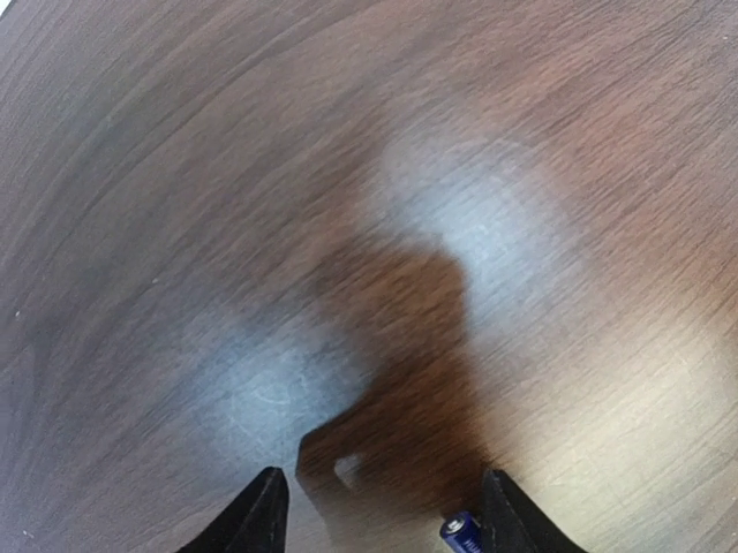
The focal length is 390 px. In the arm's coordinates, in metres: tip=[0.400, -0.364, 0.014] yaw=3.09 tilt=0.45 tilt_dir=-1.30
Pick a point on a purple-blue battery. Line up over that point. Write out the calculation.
Purple-blue battery: at (459, 530)
Where the gripper would land: (385, 480)
Offset right in the image ≈ 0.021 m
Offset up in the image ≈ -0.015 m
Image right, in the arm's axes = (cos(yaw), sin(yaw)) = (cos(3.09), sin(3.09)) = (-0.999, 0.052)
Image up, in the arm's axes = (-sin(yaw), cos(yaw)) = (-0.052, -0.999)
Move = offset right × image right + offset up × image up = 0.021 × (-0.999, 0.052) + (-0.015) × (-0.052, -0.999) = (-0.020, 0.016) m
New position = tip + move = (0.400, -0.364) + (-0.020, 0.016) = (0.380, -0.348) m
Length of the move = √((-0.020)² + 0.016²) = 0.026 m
Lined up already (within 0.02 m)? 0.026 ≥ 0.02, so no
